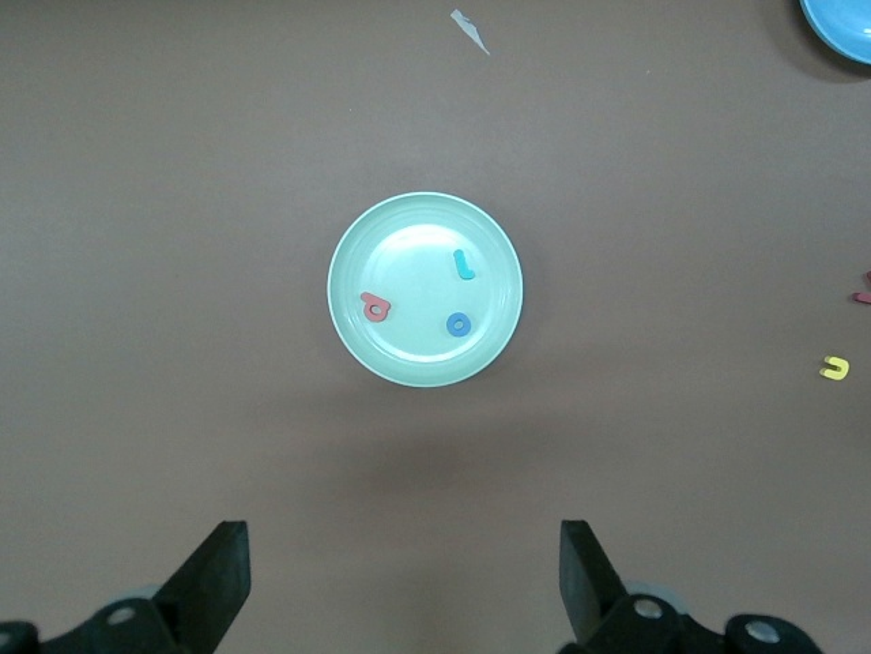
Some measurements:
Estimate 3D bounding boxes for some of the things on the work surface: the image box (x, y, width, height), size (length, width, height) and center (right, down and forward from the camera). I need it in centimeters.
mint green plate: [328, 192, 195, 195]; [19.3, 19.2, 2.0]; [-1.0, -3.7, 54.7] cm

